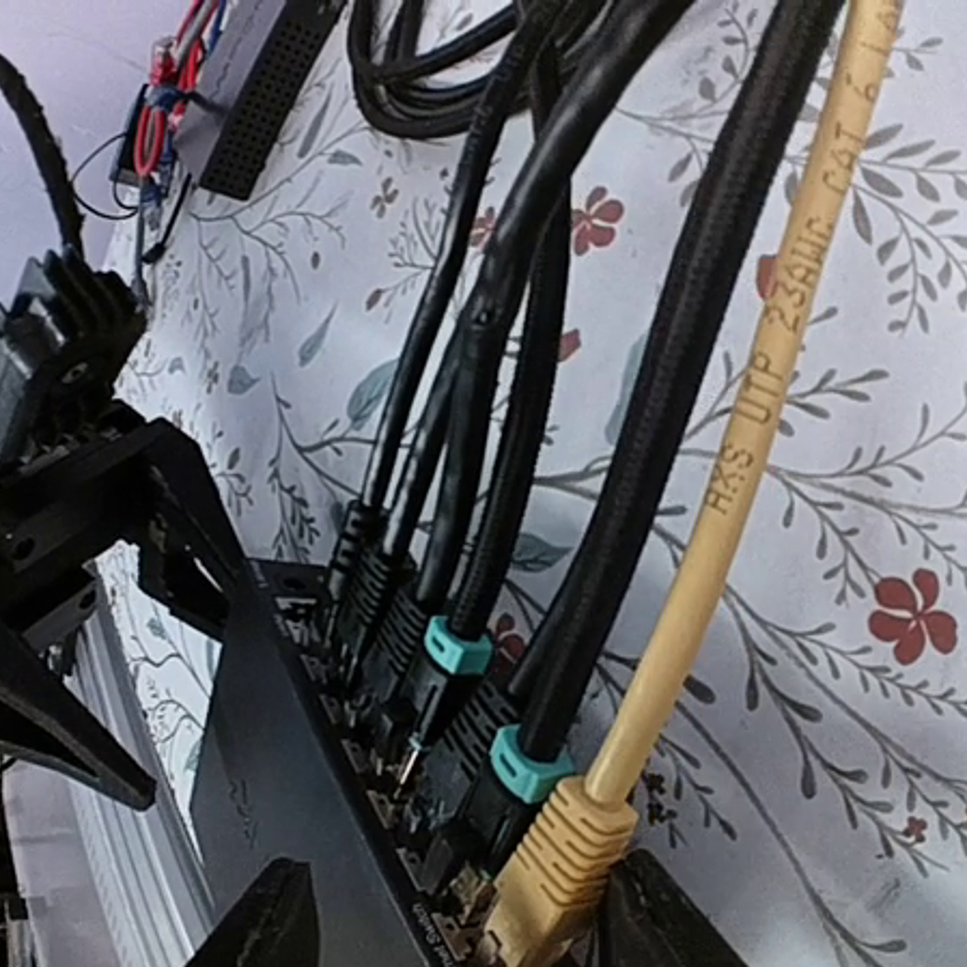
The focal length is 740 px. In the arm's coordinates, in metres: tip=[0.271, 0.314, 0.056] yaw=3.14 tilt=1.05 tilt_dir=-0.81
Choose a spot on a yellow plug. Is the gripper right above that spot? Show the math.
Yellow plug: at (552, 884)
Going straight down, the gripper lands at: (481, 882)
Offset right in the picture ~ 0.017 m
Offset up in the picture ~ 0.003 m
Picture right, in the arm's axes = (cos(yaw), sin(yaw)) = (cos(3.14), sin(3.14)) = (-1.000, 0.002)
Picture up, in the arm's axes = (-sin(yaw), cos(yaw)) = (-0.002, -1.000)
Move = offset right * picture right + offset up * picture up = 0.017 * (-1.000, 0.002) + 0.003 * (-0.002, -1.000) = (-0.017, -0.003) m
Goal = tip + move = (0.271, 0.314) + (-0.017, -0.003) = (0.254, 0.311) m
Distance to move = sqrt((-0.017)**2 + (-0.003)**2) = 0.017 m
Lined up (within 0.02 m)? 0.017 < 0.02, so yes
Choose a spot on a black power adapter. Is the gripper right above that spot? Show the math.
Black power adapter: at (268, 48)
Going straight down, the gripper lands at: (481, 882)
Offset right in the picture ~ -0.133 m
Offset up in the picture ~ 0.293 m
Picture right, in the arm's axes = (cos(yaw), sin(yaw)) = (cos(3.14), sin(3.14)) = (-1.000, 0.002)
Picture up, in the arm's axes = (-sin(yaw), cos(yaw)) = (-0.002, -1.000)
Move = offset right * picture right + offset up * picture up = -0.133 * (-1.000, 0.002) + 0.293 * (-0.002, -1.000) = (0.132, -0.293) m
Goal = tip + move = (0.271, 0.314) + (0.132, -0.293) = (0.403, 0.021) m
Distance to move = sqrt(0.132**2 + (-0.293)**2) = 0.321 m
Lined up (within 0.02 m)? 0.321 >= 0.02, so no
